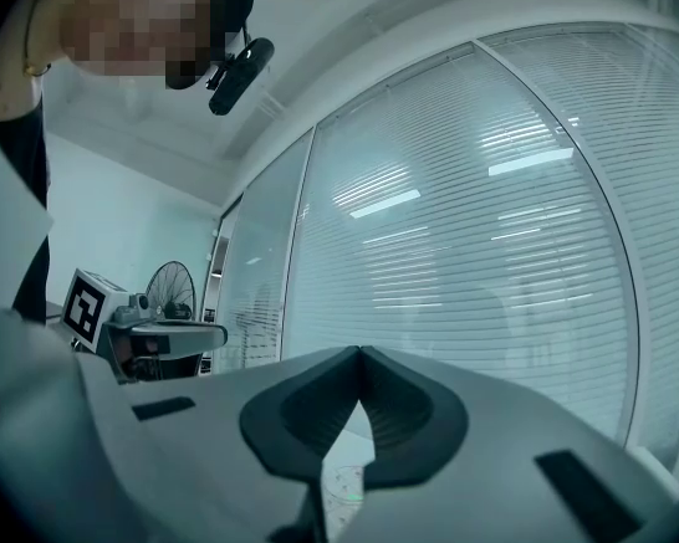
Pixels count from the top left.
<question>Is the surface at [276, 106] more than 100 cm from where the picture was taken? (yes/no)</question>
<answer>Yes.</answer>
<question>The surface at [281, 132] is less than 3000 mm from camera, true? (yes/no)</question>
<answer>Yes.</answer>
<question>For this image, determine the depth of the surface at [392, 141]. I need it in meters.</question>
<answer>Around 0.601 m.</answer>
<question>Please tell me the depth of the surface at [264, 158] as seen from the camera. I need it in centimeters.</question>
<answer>Approximately 153.9 cm.</answer>
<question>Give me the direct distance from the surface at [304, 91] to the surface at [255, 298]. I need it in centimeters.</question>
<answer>Approximately 216.3 cm.</answer>
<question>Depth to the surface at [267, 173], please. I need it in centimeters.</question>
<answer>Depth: 135.7 cm.</answer>
